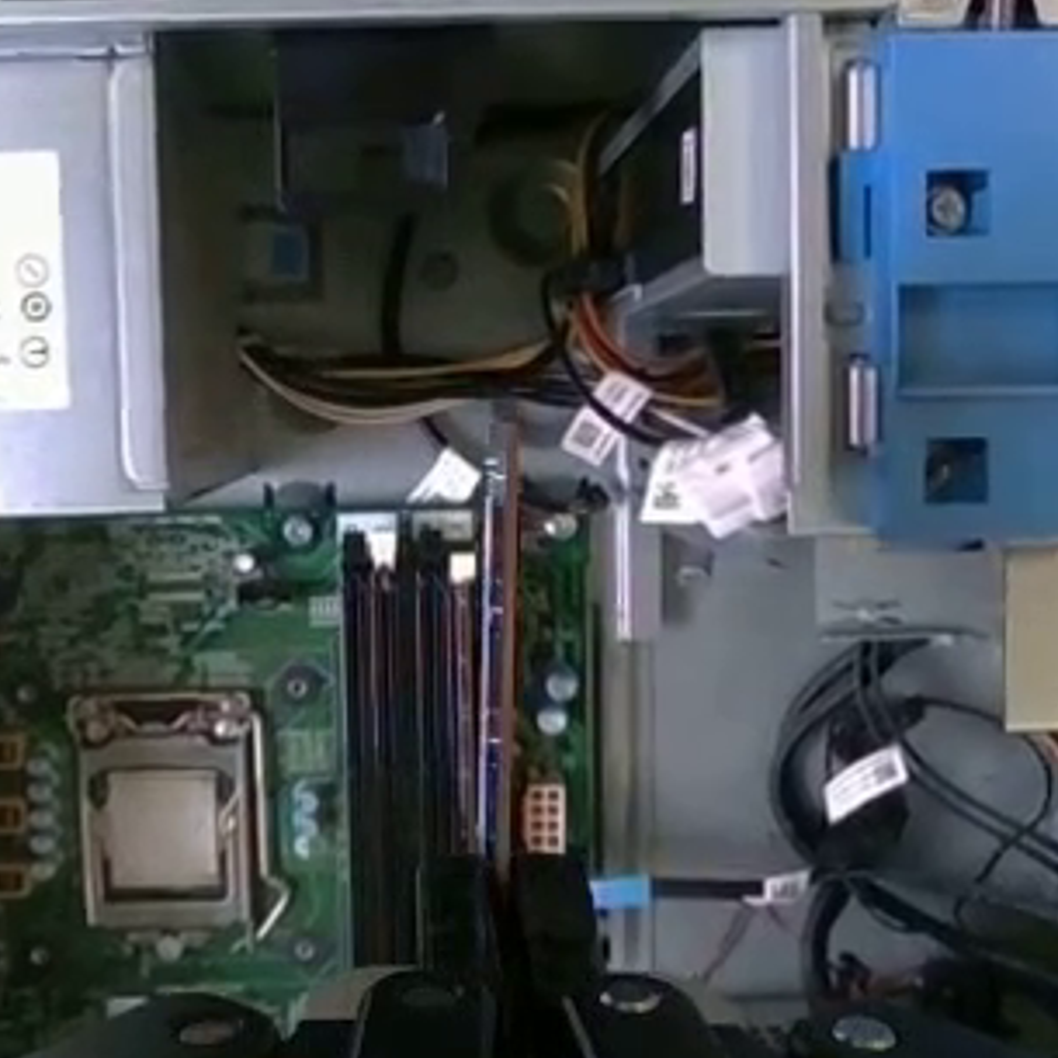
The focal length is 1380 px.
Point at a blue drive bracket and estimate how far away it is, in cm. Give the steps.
Pixel: (983, 199)
Edge pixels: (981, 32), (981, 542)
Size in the image = 542 - 32 = 510 px
Real size ≈ 8.2 cm
Depth = focal length × real size / size in the image = 1380 × 8.2 / 510 = 22.2 cm
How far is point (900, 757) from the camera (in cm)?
35.7
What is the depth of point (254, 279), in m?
0.380
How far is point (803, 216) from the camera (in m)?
0.224
